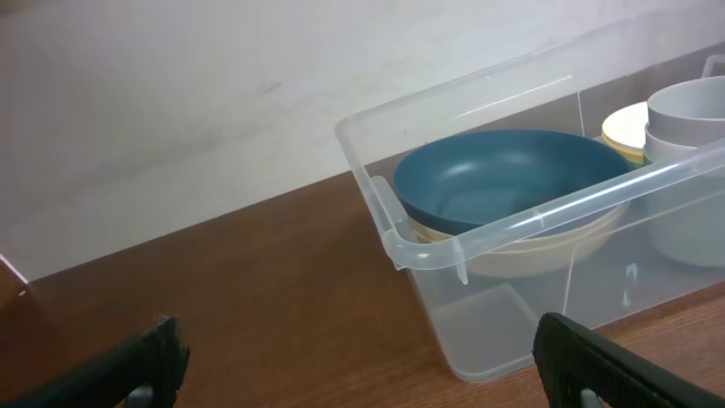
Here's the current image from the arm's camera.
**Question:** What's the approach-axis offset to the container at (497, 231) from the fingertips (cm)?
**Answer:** Approximately 8.2 centimeters

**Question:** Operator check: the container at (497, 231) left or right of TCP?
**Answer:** Right

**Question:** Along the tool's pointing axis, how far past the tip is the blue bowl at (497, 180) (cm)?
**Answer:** Approximately 31.1 centimeters

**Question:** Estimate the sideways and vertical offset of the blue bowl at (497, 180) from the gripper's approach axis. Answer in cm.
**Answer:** Right: 15.0 centimeters, down: 8.5 centimeters

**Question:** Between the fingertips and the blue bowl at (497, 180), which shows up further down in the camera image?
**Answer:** The fingertips

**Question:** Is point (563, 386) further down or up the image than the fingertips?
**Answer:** Down

